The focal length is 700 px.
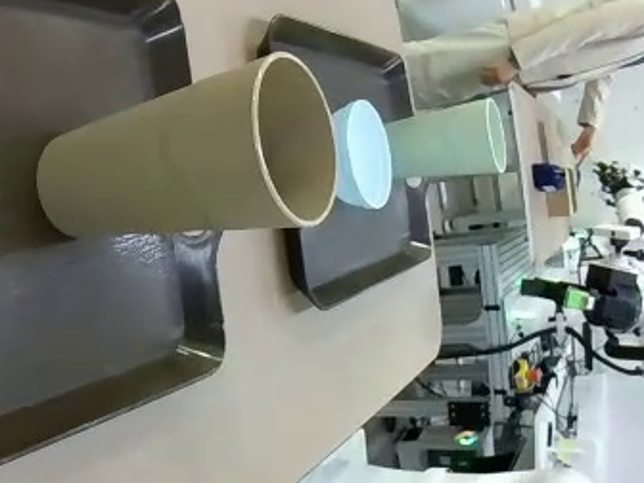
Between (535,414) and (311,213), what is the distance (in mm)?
2336

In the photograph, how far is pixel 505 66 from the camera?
2.52m

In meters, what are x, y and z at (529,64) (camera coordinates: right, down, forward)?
(0.797, -0.669, 2.511)

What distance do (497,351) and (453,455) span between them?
109.0 cm

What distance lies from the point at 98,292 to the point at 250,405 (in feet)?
0.75

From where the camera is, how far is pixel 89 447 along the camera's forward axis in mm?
425

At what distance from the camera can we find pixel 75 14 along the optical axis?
1.445ft

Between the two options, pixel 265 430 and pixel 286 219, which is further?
pixel 265 430

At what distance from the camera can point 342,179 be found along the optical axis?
701mm

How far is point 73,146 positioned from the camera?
1.228 feet

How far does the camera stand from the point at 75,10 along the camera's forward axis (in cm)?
44.0

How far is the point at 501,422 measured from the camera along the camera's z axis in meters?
2.66

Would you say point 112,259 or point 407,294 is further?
point 407,294

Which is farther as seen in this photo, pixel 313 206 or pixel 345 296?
pixel 345 296

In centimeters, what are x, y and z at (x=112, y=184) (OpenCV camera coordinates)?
(-10.9, -3.1, 35.3)

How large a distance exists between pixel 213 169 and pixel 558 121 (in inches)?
122.28

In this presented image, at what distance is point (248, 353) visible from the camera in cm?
61.6

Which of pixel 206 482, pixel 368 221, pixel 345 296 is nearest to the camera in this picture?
pixel 206 482

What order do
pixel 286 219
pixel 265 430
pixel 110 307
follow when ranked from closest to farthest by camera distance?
pixel 286 219 < pixel 110 307 < pixel 265 430

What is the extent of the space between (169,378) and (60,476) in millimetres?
104

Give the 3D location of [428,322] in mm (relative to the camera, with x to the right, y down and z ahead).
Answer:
(173, 128, 1105)

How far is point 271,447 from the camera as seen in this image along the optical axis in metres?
0.65

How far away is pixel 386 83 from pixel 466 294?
1.67 metres
